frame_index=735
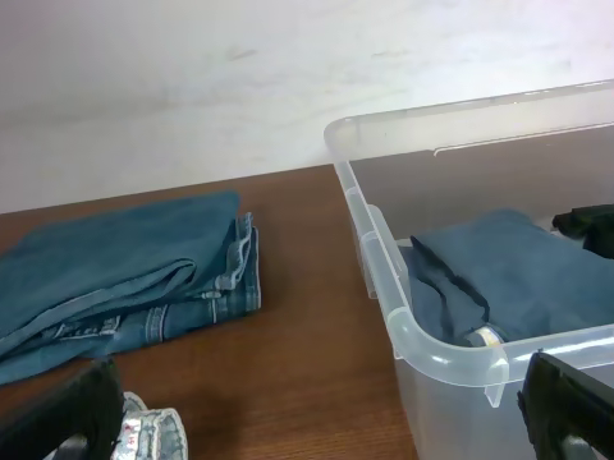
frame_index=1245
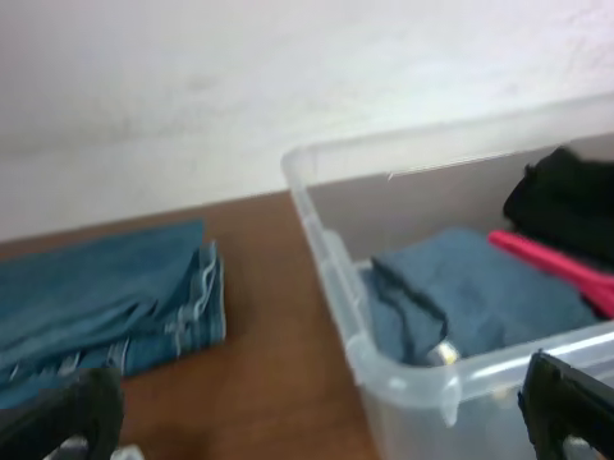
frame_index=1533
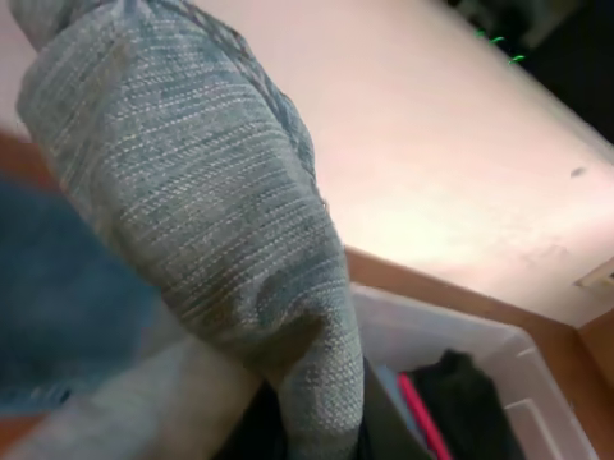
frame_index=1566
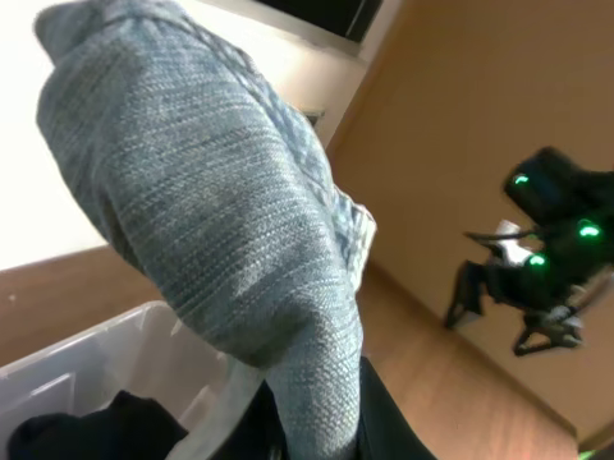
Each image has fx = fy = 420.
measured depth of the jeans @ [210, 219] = 7 cm.
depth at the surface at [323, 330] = 7 cm.
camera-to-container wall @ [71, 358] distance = 35 cm.
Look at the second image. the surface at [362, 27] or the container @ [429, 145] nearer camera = The container @ [429, 145].
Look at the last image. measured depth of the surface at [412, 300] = 94 cm.
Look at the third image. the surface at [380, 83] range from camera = 54 cm.
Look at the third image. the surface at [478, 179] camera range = 68 cm.
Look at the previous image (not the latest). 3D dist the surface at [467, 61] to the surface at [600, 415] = 85 cm.
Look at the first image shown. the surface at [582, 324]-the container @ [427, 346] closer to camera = The container @ [427, 346].
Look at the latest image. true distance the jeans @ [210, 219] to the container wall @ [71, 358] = 35 cm.
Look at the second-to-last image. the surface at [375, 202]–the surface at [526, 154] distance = 26 cm.
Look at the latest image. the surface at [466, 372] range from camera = 81 cm.
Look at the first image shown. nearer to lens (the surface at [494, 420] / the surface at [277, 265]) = The surface at [494, 420].
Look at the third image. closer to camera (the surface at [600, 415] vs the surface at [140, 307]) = The surface at [140, 307].
